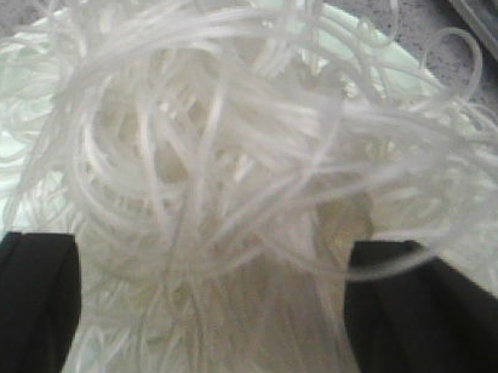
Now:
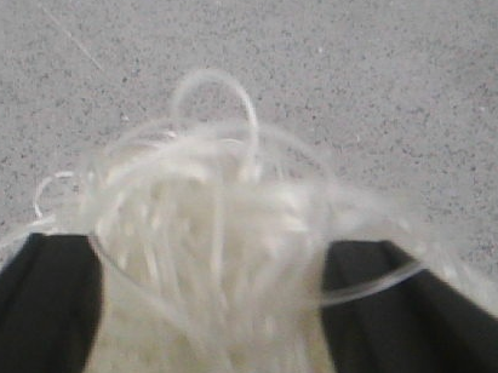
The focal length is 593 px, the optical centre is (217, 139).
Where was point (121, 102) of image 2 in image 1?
out of view
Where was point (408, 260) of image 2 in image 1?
on the gripper
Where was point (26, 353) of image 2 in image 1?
on the gripper
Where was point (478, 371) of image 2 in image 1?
on the gripper
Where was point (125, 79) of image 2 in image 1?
out of view
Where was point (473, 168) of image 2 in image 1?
out of view
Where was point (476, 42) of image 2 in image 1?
out of view
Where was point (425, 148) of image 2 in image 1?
out of view
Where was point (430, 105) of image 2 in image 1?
out of view
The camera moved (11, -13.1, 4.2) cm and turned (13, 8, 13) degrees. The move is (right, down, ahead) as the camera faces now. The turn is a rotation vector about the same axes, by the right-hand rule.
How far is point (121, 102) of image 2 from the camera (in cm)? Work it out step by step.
Match in image 1: out of view, so can't triangulate
Depth by eye: about 32.5 cm
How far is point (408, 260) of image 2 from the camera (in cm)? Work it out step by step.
Match in image 1: it moves with the camera, so can't triangulate
Depth by eye: about 10.4 cm
